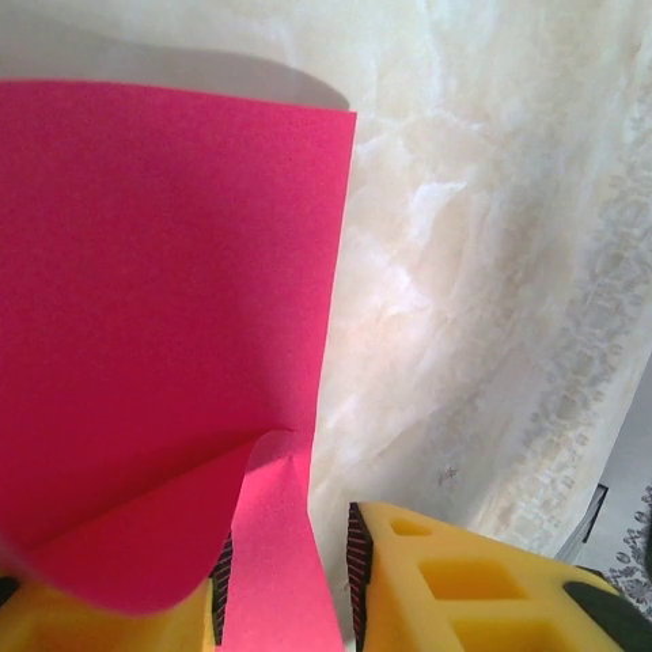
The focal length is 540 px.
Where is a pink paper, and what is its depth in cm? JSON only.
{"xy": [131, 340], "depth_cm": 6.6}
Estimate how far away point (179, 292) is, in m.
0.069
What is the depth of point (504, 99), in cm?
12.1
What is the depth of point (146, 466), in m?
0.075
